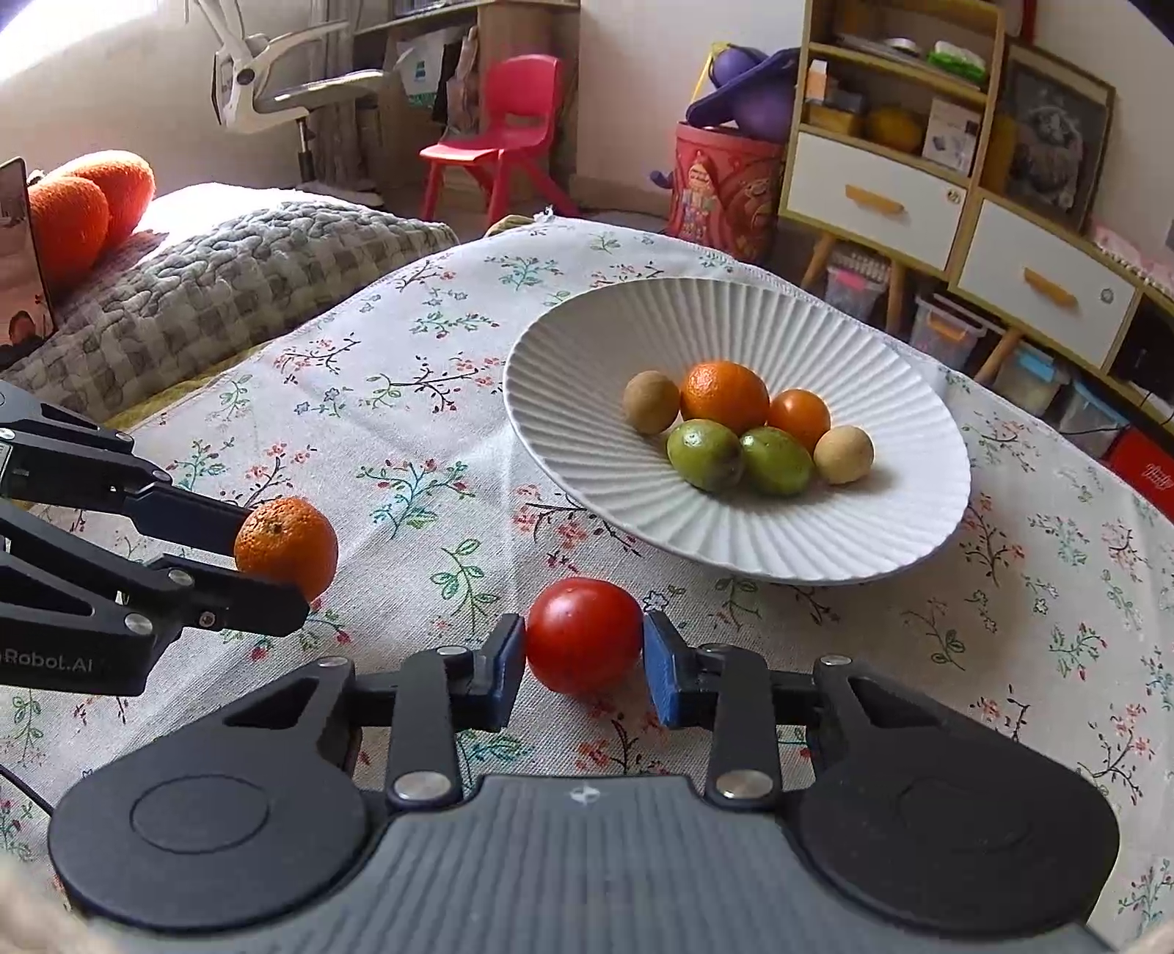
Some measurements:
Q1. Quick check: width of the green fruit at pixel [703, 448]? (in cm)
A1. About 2.9 cm.

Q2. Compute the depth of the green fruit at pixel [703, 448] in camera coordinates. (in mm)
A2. About 206 mm.

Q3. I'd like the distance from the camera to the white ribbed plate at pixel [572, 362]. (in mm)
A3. About 245 mm.

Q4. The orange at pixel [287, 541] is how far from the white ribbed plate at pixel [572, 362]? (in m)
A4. About 0.149 m.

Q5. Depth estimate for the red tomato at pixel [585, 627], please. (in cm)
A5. About 13.7 cm.

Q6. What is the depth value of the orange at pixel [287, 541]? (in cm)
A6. About 15.0 cm.

